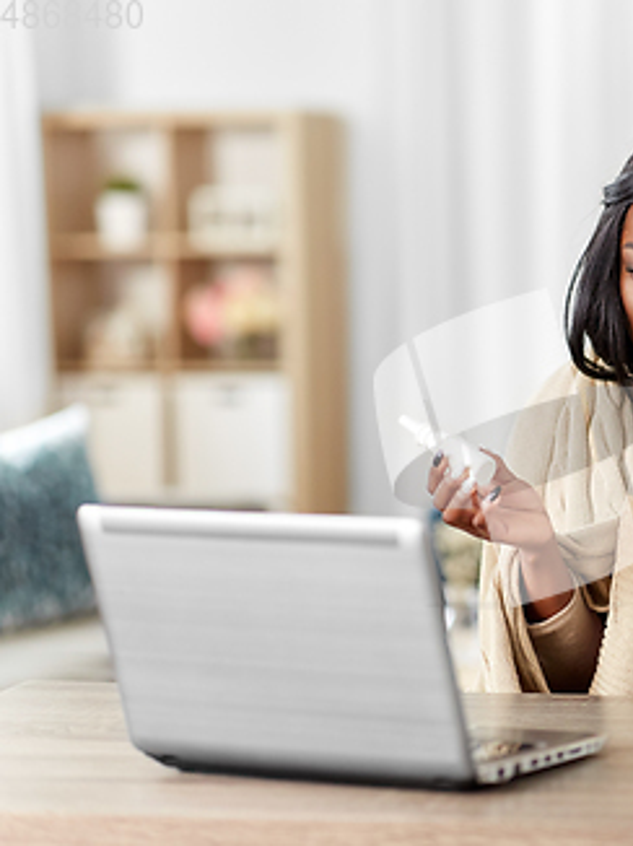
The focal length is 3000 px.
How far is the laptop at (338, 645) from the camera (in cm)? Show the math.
Opposite edges: (123, 711), (603, 740)
Physical size ~ 35.4 cm
Apparent size = sqrt((603 - 123)**2 + (740 - 711)**2) = 481 px
Depth = focal length * physical size / apparent size = 3000 * 35.4 / 481 = 220.8 cm
